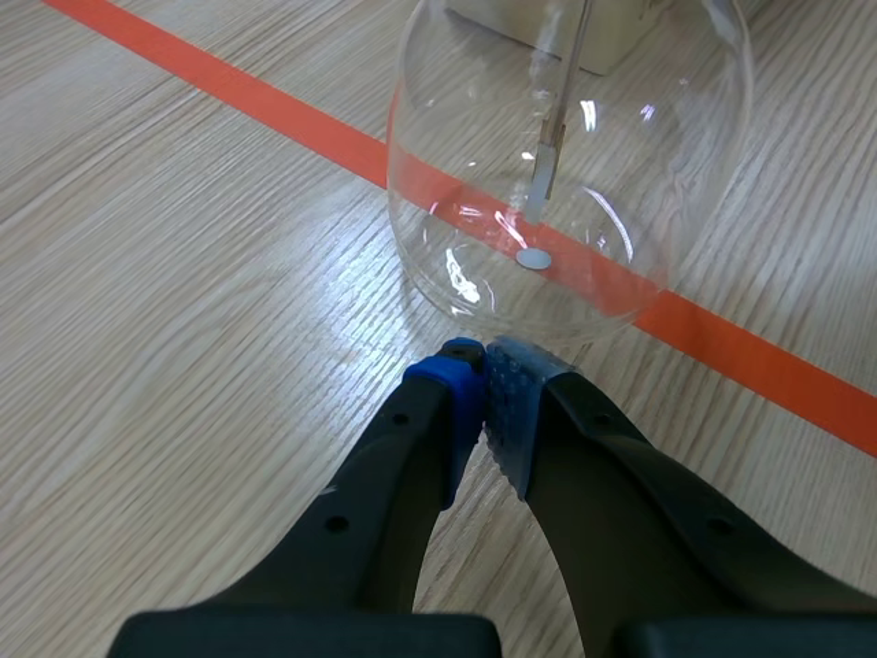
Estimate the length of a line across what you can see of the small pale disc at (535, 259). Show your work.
True size ≈ 1.2 cm
Endpoints: (515, 259), (550, 259)
Size in pixels = 550 - 515 = 35 px
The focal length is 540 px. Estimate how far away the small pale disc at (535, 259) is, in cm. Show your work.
Distance = focal length * true size / size in pixels = 540 * 1.2 / 35 = 18.5 cm
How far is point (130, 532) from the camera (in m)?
0.145
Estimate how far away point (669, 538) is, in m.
0.079
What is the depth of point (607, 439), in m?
0.100
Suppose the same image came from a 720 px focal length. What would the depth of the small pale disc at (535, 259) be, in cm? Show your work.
Distance = focal length * true size / size in pixels = 720 * 1.2 / 35 = 24.7 cm
